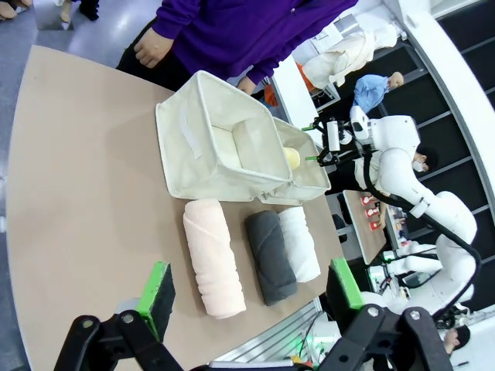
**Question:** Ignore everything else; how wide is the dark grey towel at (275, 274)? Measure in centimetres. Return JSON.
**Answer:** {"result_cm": 7.5}

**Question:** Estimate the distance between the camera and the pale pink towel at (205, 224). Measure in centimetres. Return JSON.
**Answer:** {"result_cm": 48.8}

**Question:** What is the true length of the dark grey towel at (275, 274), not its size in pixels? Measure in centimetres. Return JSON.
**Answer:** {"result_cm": 20.7}

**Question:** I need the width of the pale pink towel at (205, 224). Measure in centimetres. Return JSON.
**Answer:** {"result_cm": 7.4}

